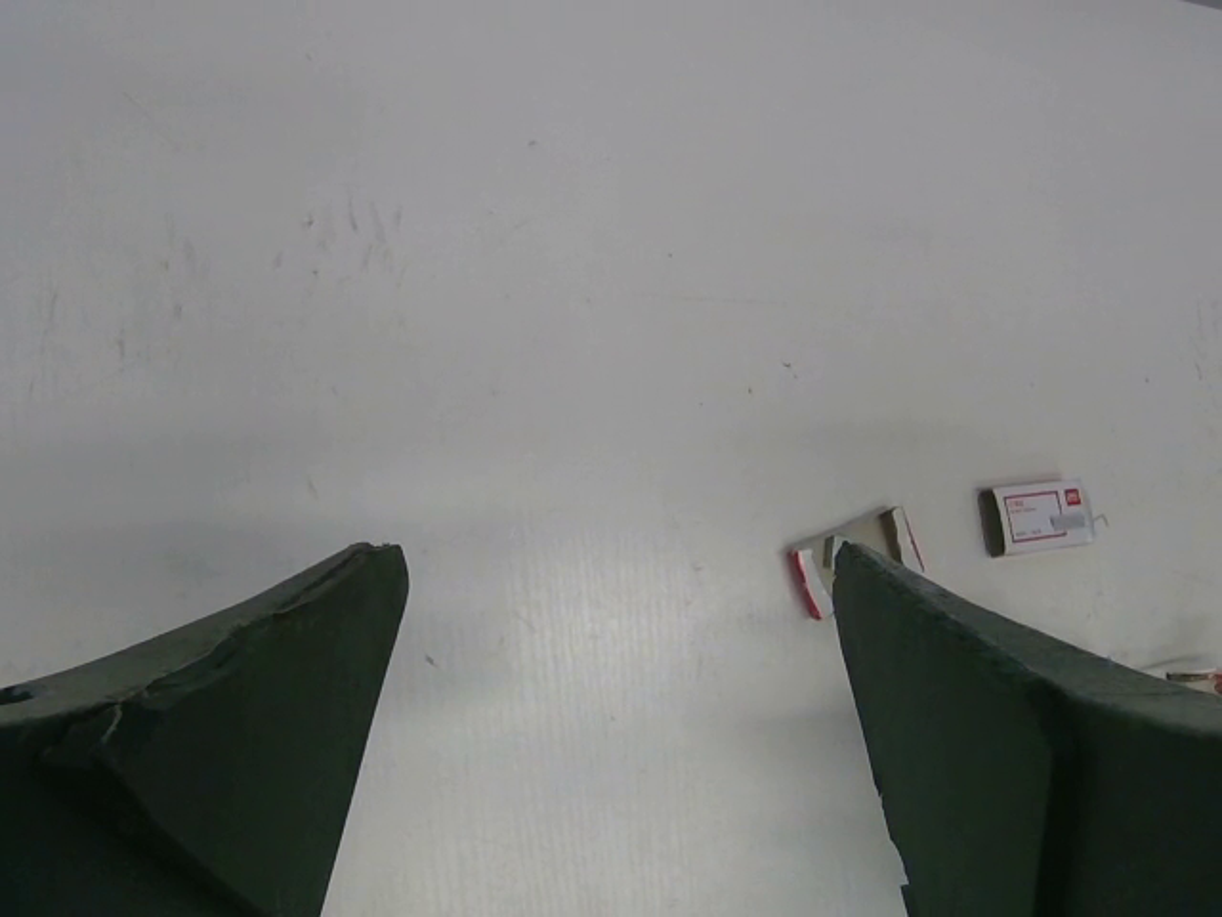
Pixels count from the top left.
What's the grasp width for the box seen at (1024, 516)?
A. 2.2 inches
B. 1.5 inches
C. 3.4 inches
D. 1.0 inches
B
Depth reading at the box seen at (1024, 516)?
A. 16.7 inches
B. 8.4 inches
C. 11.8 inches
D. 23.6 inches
A
